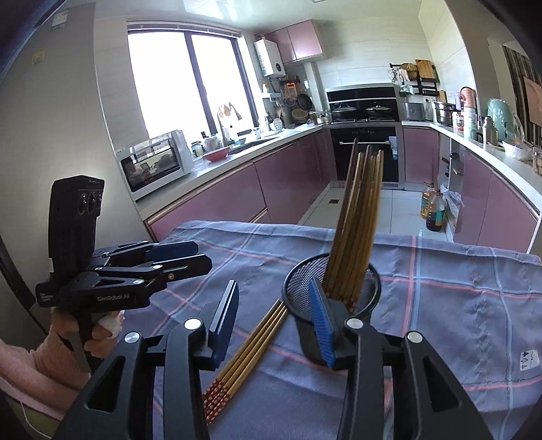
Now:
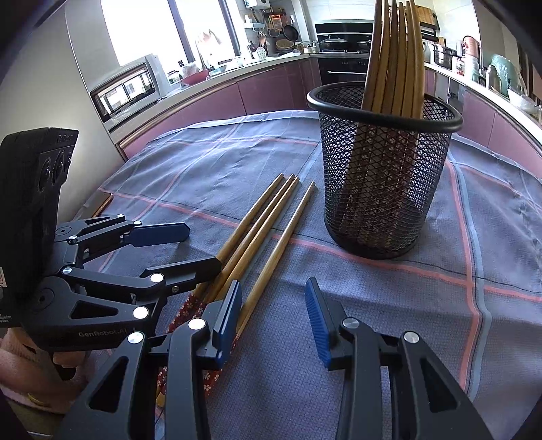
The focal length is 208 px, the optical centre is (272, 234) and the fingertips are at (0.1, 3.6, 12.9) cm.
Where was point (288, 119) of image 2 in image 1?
[289, 238]
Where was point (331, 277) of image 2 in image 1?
[296, 374]
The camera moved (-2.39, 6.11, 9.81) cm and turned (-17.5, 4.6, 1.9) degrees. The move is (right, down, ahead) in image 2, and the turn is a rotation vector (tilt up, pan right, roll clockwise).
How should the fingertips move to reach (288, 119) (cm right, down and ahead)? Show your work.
In image 1: (289, 238)
Lens distortion: too large to triangulate
Depth by eye ≈ 28.3 cm
Right of the camera ≈ 2.4 cm
Down from the camera ≈ -17.5 cm
Offset = (right, down, depth) − fingertips = (2.4, -17.5, 28.3) − (0.1, 3.6, 12.9) = (2.3, -21.1, 15.4) cm
Between the fingers? no
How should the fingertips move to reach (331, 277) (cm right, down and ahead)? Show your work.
In image 1: (296, 374)
Lens distortion: too large to triangulate
Depth by eye ≈ 12.6 cm
Right of the camera ≈ 3.7 cm
Down from the camera ≈ 2.7 cm
Offset = (right, down, depth) − fingertips = (3.7, 2.7, 12.6) − (0.1, 3.6, 12.9) = (3.6, -0.9, -0.3) cm
Between the fingers? maybe
